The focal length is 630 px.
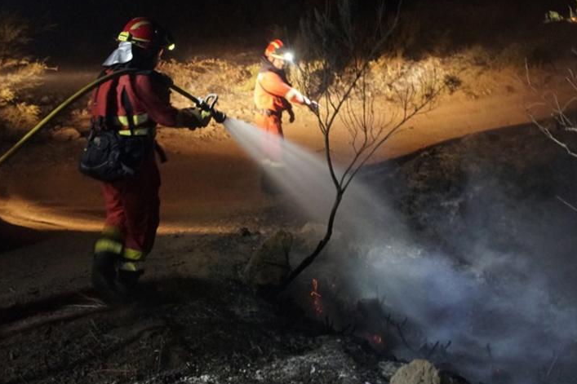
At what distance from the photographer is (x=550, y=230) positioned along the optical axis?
691cm

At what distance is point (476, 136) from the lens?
9079 mm

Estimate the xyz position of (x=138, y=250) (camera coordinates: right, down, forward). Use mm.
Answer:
(-957, 374, 4019)

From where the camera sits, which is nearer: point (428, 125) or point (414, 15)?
point (428, 125)

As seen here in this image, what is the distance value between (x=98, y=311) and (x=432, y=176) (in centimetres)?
507

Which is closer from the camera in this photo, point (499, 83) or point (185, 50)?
point (499, 83)

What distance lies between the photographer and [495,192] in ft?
24.4

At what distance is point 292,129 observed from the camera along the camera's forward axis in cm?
1162

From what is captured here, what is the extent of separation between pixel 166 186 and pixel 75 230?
93.1 inches

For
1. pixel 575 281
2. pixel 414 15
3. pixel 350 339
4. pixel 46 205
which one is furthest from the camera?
pixel 414 15

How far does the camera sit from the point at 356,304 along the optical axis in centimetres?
549

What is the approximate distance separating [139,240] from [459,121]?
8.47 metres

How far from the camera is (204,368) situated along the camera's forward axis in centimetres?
343

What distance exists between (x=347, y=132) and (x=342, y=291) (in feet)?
20.5

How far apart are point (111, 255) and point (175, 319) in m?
0.57

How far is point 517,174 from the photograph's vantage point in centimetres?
766

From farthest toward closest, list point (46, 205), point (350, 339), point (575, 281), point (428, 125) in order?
point (428, 125)
point (46, 205)
point (575, 281)
point (350, 339)

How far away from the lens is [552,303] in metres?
6.07

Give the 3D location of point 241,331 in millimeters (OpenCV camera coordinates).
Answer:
(-293, 864, 3922)

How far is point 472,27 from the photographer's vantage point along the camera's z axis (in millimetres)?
15576

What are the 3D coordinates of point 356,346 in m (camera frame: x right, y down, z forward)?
(0.42, 0.96, 3.93)

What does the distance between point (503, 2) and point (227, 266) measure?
48.7ft

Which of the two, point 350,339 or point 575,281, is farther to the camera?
point 575,281
